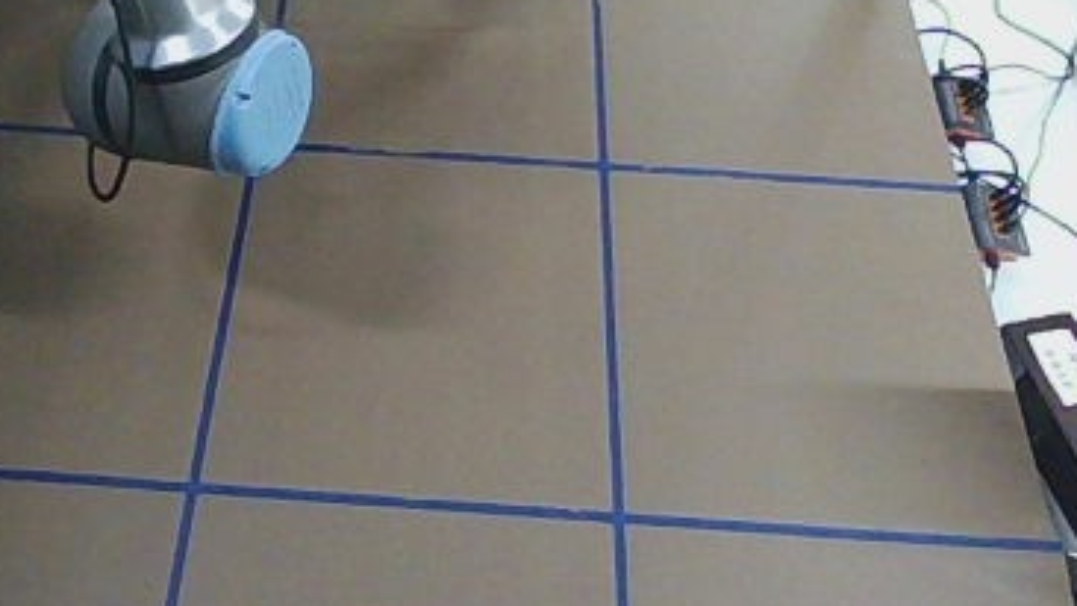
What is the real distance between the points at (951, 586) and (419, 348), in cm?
52.8
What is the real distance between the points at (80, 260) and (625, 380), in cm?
58.3
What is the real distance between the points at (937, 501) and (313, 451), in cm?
58.7
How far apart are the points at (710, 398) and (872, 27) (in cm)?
57.3
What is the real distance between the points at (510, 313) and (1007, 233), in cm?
62.0
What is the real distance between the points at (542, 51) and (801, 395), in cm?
50.7
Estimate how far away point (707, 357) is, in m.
1.098
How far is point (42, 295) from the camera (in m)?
1.140
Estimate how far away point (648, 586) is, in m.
0.968
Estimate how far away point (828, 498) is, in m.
1.016
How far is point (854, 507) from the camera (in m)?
1.011
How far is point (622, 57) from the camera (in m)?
1.331
